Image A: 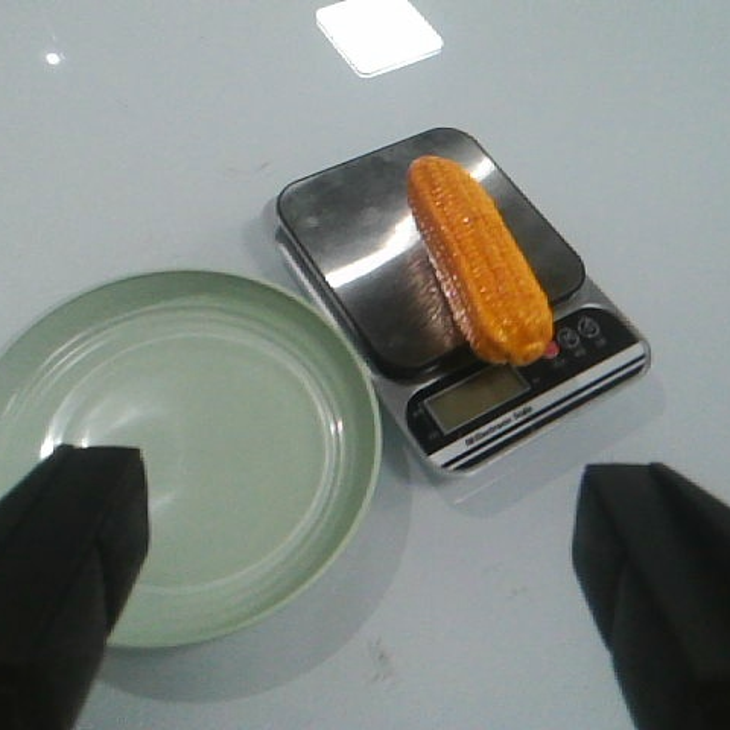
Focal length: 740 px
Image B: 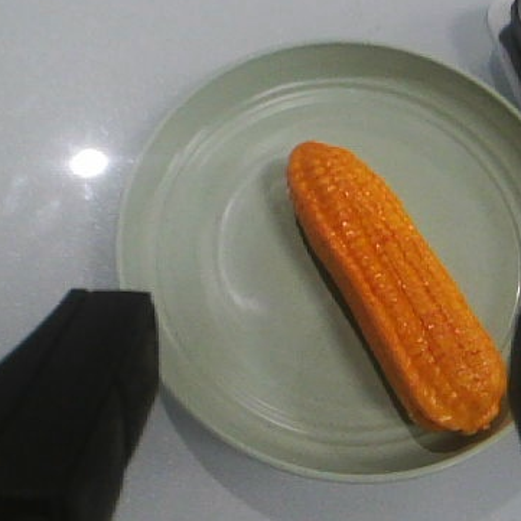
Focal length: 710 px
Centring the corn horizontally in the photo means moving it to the left.
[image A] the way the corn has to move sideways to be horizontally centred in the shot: left.
